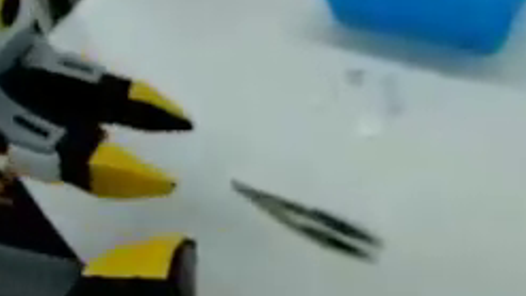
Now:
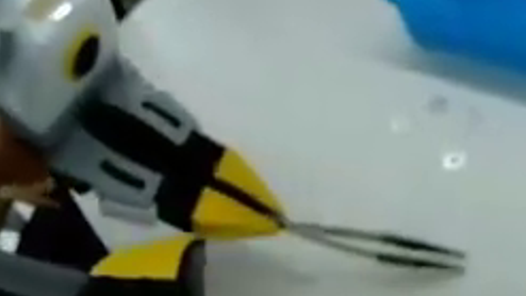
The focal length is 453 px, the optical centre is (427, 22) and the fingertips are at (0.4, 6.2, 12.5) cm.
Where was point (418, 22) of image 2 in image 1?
[341, 1]
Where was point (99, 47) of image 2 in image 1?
[21, 1]
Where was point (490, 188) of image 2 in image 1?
[406, 156]
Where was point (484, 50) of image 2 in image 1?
[403, 25]
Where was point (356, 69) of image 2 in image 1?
[281, 47]
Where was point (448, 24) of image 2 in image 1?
[370, 2]
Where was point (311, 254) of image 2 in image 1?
[236, 223]
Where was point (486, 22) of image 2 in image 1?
out of view
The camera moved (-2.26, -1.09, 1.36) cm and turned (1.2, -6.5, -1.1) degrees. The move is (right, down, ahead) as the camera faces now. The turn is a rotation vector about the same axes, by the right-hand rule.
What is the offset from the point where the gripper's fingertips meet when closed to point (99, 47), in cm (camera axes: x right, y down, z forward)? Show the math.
In image 1: (21, 1)
Lens distortion: too large to triangulate
Depth ≈ 18.0 cm
Right of the camera ≈ -16.1 cm
Down from the camera ≈ 1.2 cm
Offset = (right, down, depth) - fingertips = (-16.1, 1.2, 18.0) - (0.4, 6.2, 12.5) = (-16.5, -5.0, 5.5) cm
If I closed now, would that point be between the fingertips? no
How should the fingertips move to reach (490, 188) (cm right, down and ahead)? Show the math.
In image 1: (406, 156)
Lens distortion: too large to triangulate
Depth ≈ 25.8 cm
Right of the camera ≈ 3.8 cm
Down from the camera ≈ 10.0 cm
Offset = (right, down, depth) - fingertips = (3.8, 10.0, 25.8) - (0.4, 6.2, 12.5) = (3.4, 3.8, 13.3) cm
If I closed now, would that point be between the fingertips? no
